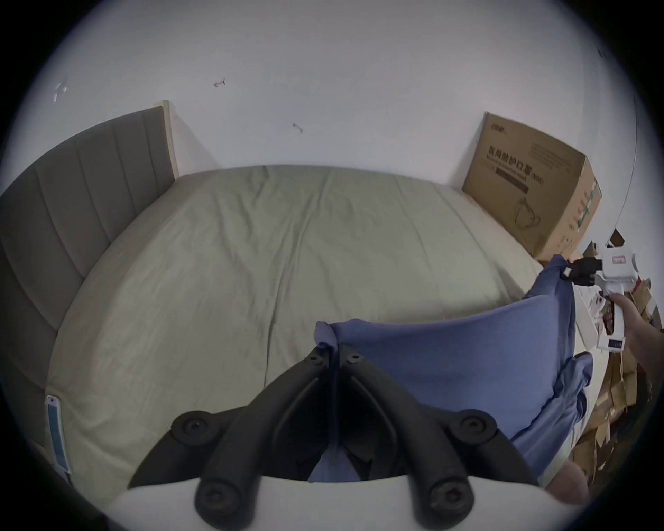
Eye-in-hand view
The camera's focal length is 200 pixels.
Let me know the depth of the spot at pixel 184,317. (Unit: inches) 9.3 in
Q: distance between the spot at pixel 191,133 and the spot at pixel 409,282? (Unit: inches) 39.5 in
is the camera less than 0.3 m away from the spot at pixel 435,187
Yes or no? No
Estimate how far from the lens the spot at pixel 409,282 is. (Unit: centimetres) 33.7 cm
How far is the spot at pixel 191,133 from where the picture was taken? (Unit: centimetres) 58.2 cm
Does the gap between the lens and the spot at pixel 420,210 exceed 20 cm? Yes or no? Yes
